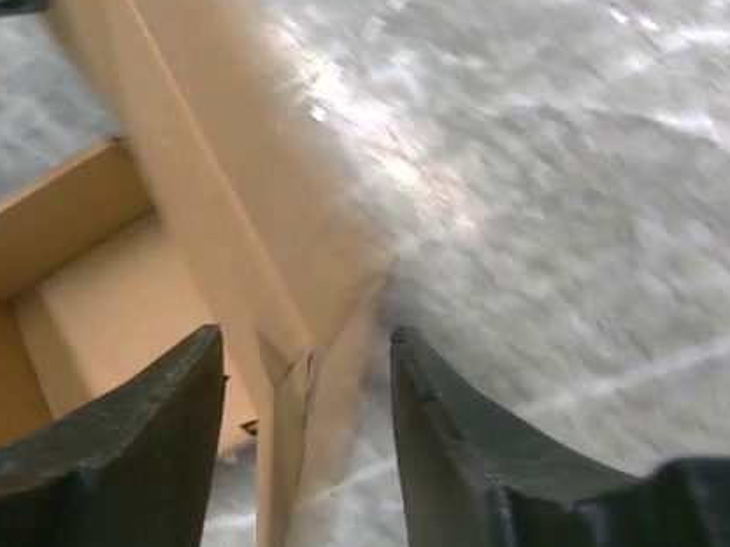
<question>Compute the norm of the vector from pixel (594, 276) to pixel (657, 27). Report lengths in inches. No need to be exact. Just the number.</question>
<answer>4</answer>
<question>What's farther from the viewpoint: pixel (23, 377) or pixel (134, 533)?</question>
<answer>pixel (23, 377)</answer>
<question>I want to know how far pixel (209, 426) is from the camera. Report lengths in inches. No need to be exact. Just the number.</question>
<answer>5</answer>
<question>camera to pixel (657, 27) distance pls
Report lengths in inches. No need to be exact. Just the number.</question>
<answer>10</answer>
<question>depth from camera for pixel (486, 319)
Report lengths in inches. No need to be exact. Just the number.</question>
<answer>10</answer>
<question>Distance between pixel (134, 533) and pixel (632, 88) please
Report lengths in inches. No need to be exact. Just the number.</question>
<answer>9</answer>
